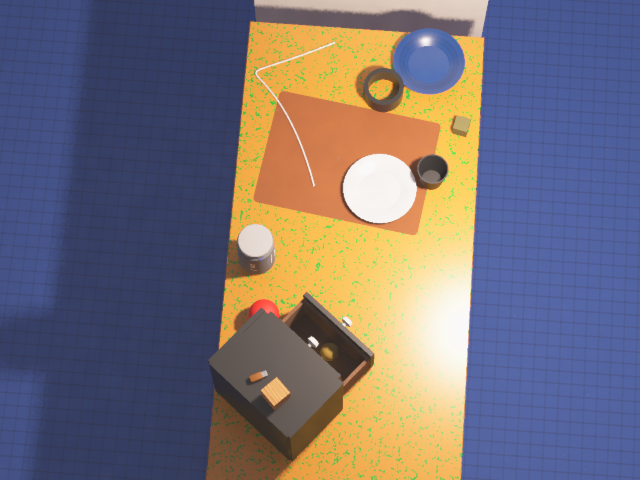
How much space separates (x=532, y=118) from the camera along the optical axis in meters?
5.20

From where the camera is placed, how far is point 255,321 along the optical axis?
4072 millimetres

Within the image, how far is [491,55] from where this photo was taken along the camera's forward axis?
5.26m

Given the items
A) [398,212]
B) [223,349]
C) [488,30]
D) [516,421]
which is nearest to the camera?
[223,349]

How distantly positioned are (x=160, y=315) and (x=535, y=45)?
1327 mm

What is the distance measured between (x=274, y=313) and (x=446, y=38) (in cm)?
83.3

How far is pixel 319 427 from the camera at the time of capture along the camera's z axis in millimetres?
4197

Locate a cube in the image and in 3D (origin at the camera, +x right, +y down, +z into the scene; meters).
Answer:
(275, 393), at (-0.096, 0.332, 3.975)

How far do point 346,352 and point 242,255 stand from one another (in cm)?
33.4

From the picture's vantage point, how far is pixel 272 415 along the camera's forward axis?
4.01 meters

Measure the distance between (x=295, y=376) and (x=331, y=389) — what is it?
84mm

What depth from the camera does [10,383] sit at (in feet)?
16.30

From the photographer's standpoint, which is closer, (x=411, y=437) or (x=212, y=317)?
(x=411, y=437)

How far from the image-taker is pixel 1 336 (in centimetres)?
501.0

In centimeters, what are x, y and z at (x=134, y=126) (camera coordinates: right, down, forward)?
(-52.5, -32.1, 519.9)

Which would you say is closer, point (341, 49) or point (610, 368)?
point (341, 49)

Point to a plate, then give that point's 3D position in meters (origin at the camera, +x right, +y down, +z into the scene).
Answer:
(379, 188), at (0.144, -0.125, 4.443)

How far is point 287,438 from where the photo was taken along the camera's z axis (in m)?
4.00

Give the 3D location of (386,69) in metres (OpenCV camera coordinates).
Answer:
(0.163, -0.417, 4.492)
